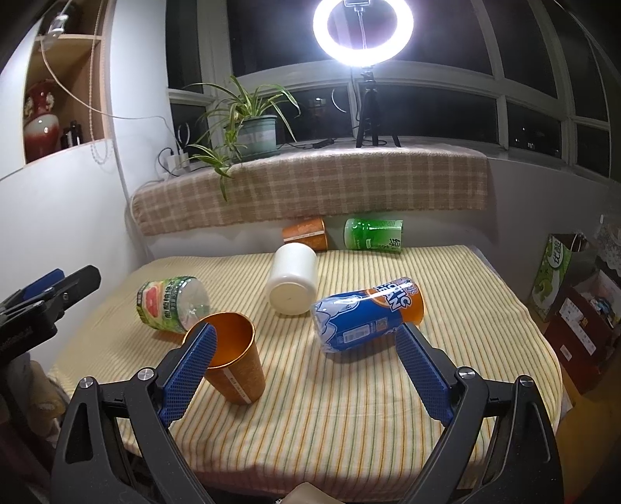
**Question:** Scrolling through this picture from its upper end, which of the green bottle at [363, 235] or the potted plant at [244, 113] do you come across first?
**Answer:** The potted plant.

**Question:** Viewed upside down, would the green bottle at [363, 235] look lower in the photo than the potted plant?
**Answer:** No.

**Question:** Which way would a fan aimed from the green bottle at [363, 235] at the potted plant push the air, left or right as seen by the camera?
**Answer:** Left.

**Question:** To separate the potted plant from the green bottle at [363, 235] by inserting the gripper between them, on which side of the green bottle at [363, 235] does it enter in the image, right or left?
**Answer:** Left.

